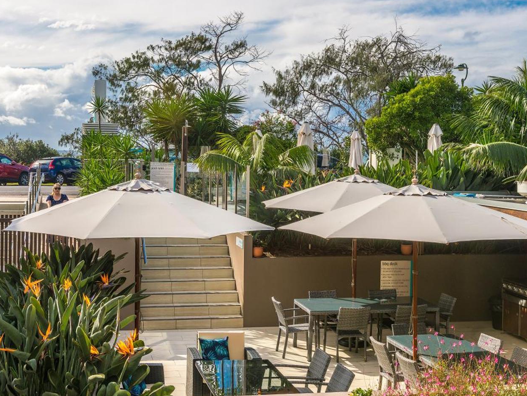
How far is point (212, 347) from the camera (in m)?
7.336
